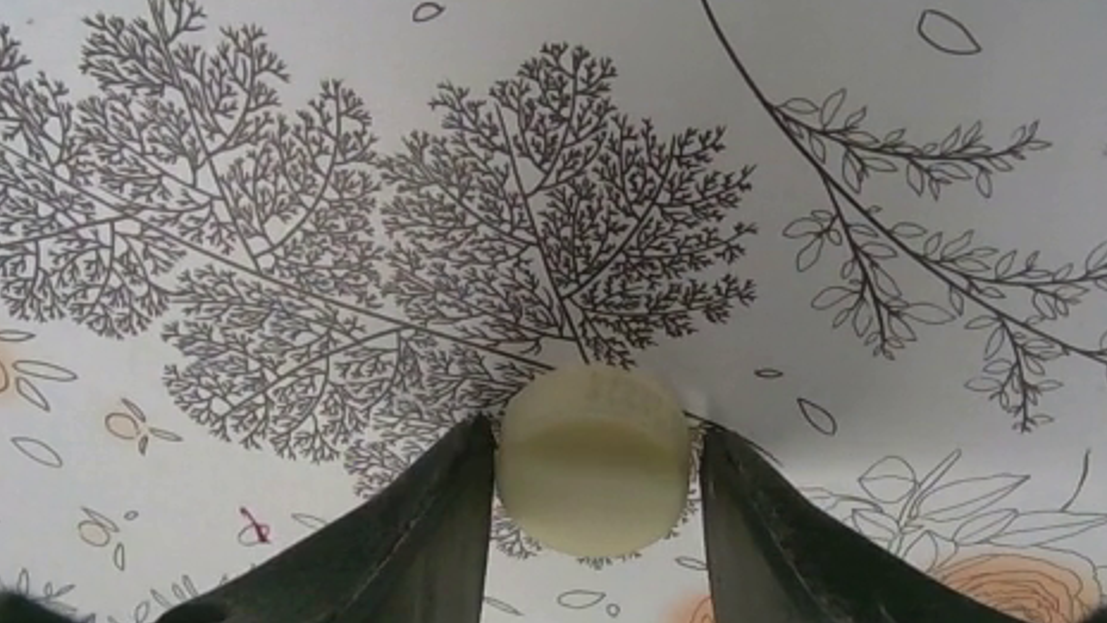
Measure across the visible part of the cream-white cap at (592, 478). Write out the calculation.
Actual size: about 3.0 cm
Endpoints: (592, 366), (592, 554)
Size in pixels = 554 - 366 = 188 px
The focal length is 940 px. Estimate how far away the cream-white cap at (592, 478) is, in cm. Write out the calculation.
Distance from the camera = focal length * actual size / size in pixels = 940 * 3.0 / 188 = 15.0 cm
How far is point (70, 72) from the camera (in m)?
0.12
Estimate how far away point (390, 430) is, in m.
0.15
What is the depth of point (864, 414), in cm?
14.4
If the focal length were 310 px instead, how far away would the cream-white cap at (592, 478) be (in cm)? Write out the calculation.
Distance from the camera = focal length * actual size / size in pixels = 310 * 3.0 / 188 = 4.9 cm
